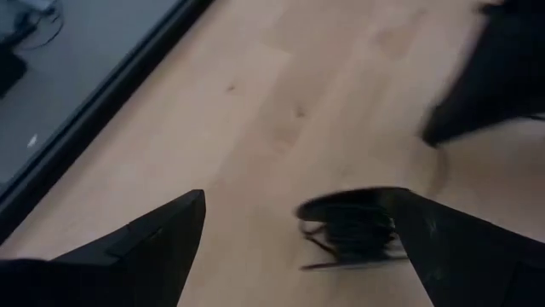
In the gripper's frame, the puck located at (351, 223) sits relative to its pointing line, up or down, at 2.0 inches down.
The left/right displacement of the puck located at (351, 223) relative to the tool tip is 1.6 inches to the right.
